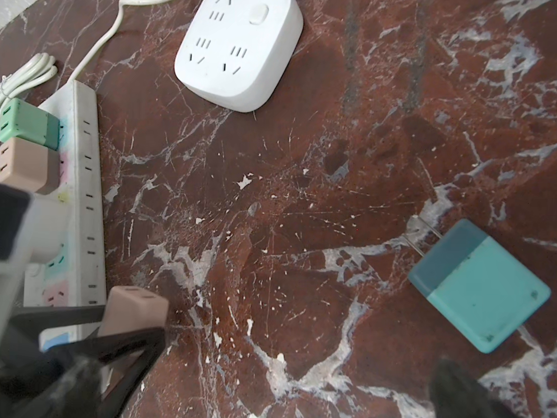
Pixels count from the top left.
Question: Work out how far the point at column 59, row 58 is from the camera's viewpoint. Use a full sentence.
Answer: The estimated depth of the point at column 59, row 58 from the camera is 44.6 cm.

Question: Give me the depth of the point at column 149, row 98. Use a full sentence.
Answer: Looking through the camera, the point at column 149, row 98 is about 34.3 cm away.

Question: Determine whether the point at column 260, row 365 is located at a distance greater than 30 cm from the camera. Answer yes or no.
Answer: no

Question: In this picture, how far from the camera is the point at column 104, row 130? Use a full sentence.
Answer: Looking through the camera, the point at column 104, row 130 is about 36.5 cm away.

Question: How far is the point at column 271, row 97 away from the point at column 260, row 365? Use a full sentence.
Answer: The point at column 271, row 97 and the point at column 260, row 365 sit about 18.7 cm from each other.

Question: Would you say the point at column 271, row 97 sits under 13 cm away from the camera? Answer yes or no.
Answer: no

